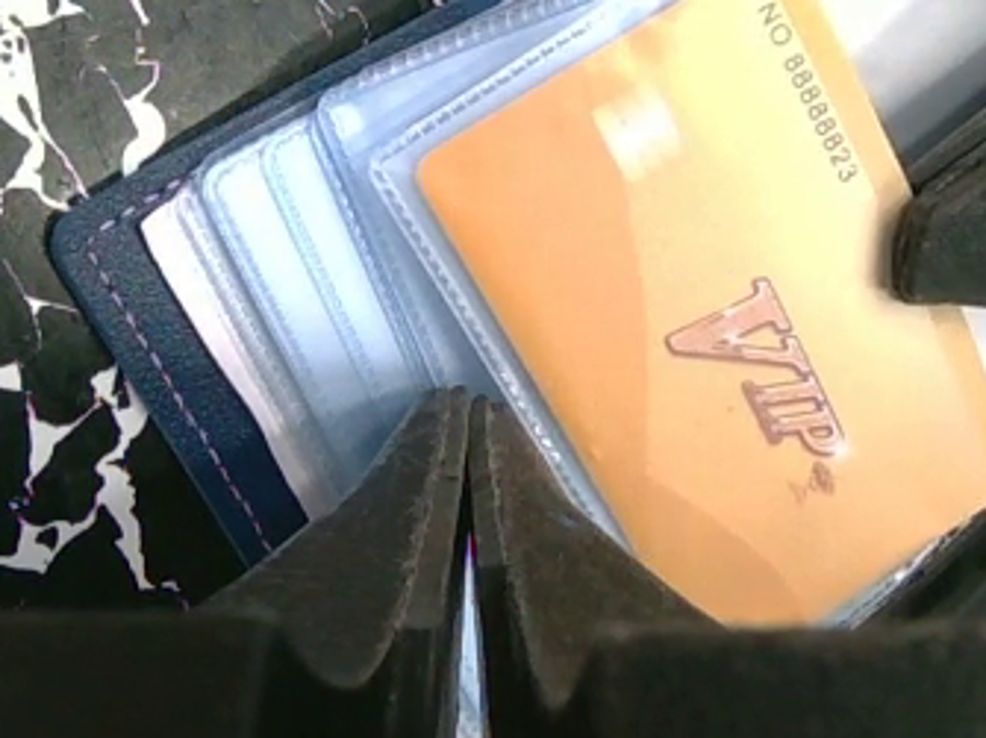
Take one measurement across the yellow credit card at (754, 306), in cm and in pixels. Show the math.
Real size ≈ 4.9 cm
Endpoints: (559, 421), (889, 228)
Size in the image = √((889 − 559)² + (421 − 228)²) = 382 px
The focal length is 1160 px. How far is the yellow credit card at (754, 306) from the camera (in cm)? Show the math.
Depth = focal length × real size / size in the image = 1160 × 4.9 / 382 = 14.9 cm
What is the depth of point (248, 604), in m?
0.081
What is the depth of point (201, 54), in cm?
13.6
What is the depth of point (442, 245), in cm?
14.3
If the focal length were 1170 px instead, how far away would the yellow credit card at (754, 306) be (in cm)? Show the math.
Depth = focal length × real size / size in the image = 1170 × 4.9 / 382 = 15.0 cm
